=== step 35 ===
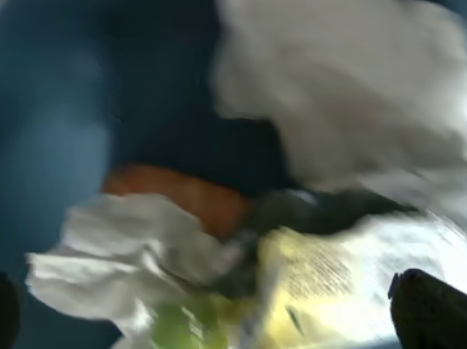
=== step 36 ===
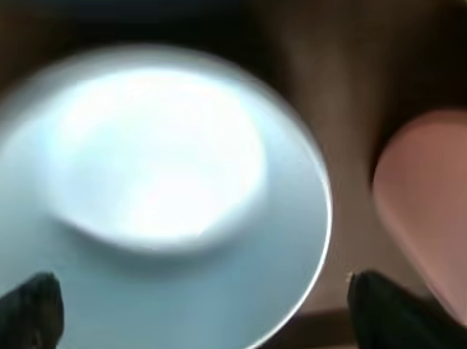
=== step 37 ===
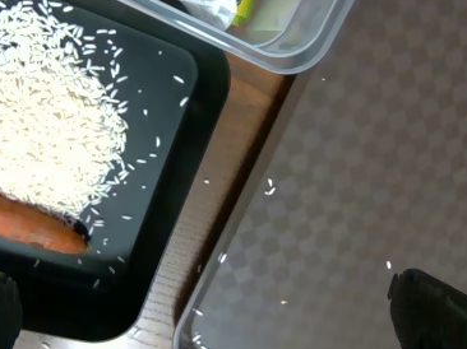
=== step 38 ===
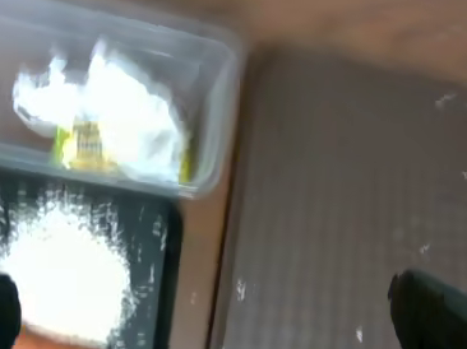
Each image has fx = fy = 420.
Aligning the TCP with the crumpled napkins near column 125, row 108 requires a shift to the left.
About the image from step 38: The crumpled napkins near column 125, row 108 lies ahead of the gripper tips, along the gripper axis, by 27.4 centimeters.
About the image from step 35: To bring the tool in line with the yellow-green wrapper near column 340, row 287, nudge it right.
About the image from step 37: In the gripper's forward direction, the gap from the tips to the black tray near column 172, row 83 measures 17.0 centimeters.
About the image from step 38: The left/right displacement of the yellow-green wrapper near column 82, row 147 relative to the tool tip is 10.5 centimeters left.
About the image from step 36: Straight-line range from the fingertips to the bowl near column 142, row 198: 9.7 centimeters.
